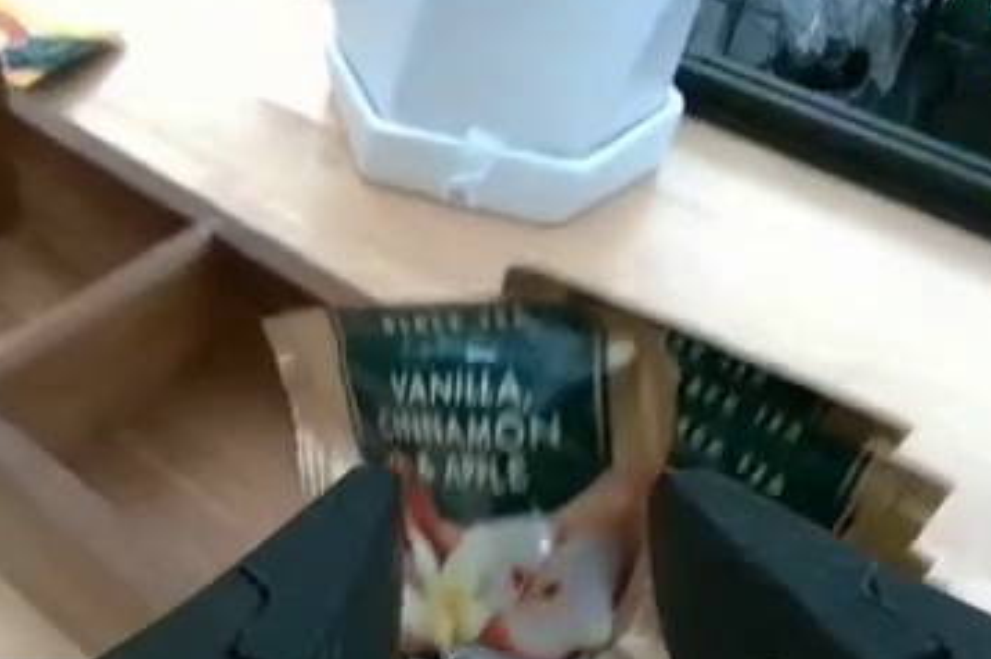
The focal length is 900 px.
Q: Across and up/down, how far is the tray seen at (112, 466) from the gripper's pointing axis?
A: 8.6 cm to the left and 4.5 cm down.
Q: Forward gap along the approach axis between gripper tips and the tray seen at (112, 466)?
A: 8.7 cm.
